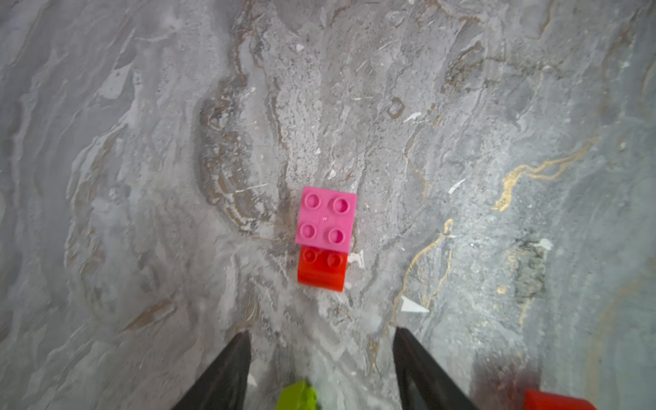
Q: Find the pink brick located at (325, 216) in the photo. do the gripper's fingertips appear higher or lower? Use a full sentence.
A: The gripper's fingertips are lower in the photo.
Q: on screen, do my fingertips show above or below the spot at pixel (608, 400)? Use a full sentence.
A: The fingertips appear above the spot at pixel (608, 400) in the image.
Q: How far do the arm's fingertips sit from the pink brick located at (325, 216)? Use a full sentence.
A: The straight-line distance between the gripper tips and the pink brick located at (325, 216) is 2.3 inches.
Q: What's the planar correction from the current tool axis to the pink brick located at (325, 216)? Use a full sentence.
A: To center the pink brick located at (325, 216) on the tool axis, the gripper moves 0.1 inches right and 1.1 inches up.
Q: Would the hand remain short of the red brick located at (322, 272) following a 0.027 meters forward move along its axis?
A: yes
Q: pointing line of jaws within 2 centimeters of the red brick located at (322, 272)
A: yes
